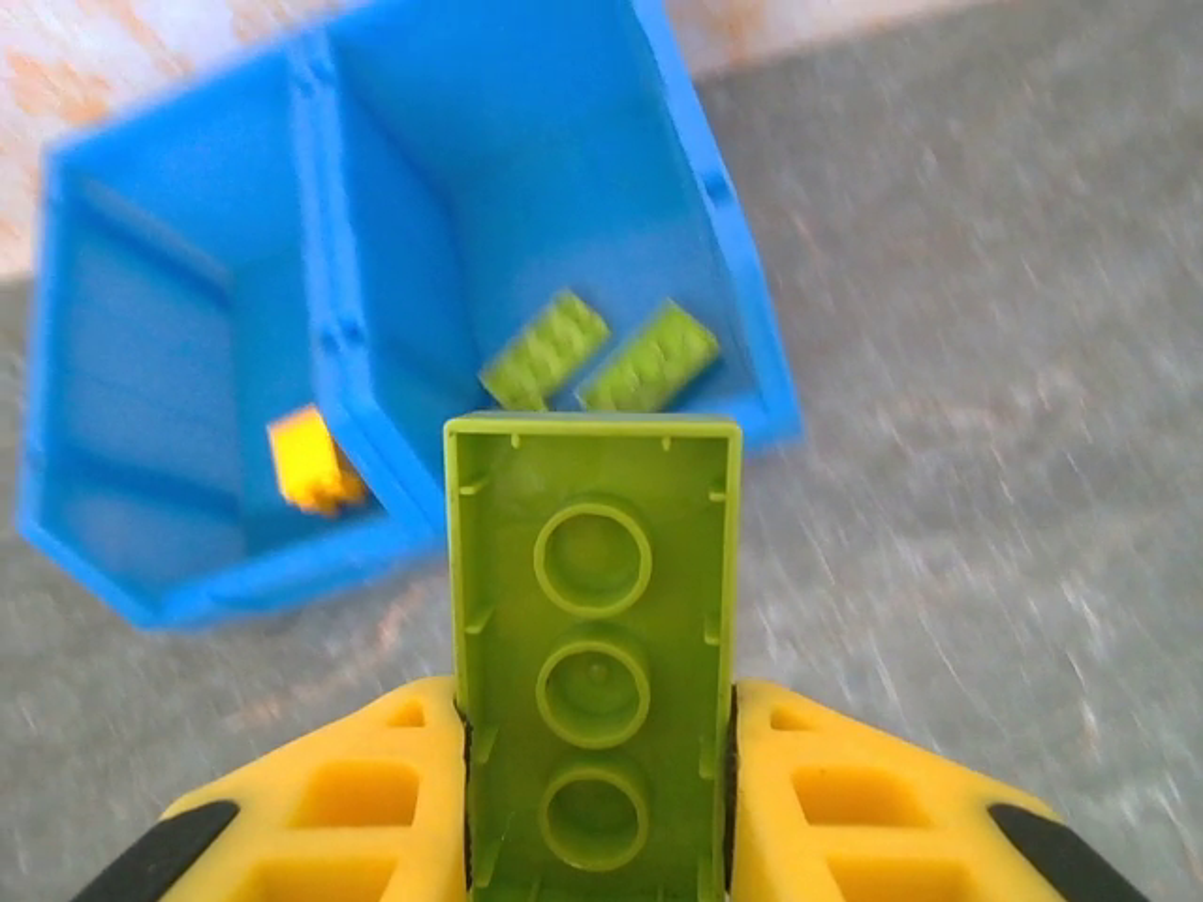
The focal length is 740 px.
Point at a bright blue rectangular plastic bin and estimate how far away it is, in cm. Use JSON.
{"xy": [331, 224], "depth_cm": 29.2}
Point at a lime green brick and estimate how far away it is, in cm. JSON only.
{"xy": [536, 365], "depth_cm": 35.7}
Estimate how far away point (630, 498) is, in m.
0.083
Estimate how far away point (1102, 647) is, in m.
0.272
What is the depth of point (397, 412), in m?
0.273
